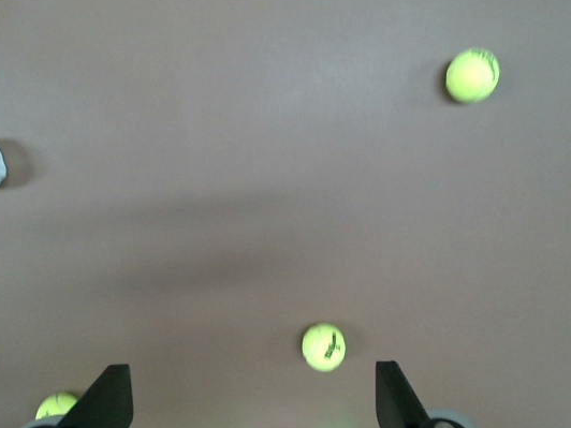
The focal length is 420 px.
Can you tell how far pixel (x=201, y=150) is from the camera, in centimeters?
62.6 cm from the camera.
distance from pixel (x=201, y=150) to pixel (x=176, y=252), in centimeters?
Around 16.7 cm.
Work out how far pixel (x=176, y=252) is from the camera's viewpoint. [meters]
About 0.660 m.
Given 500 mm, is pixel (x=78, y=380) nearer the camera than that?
no
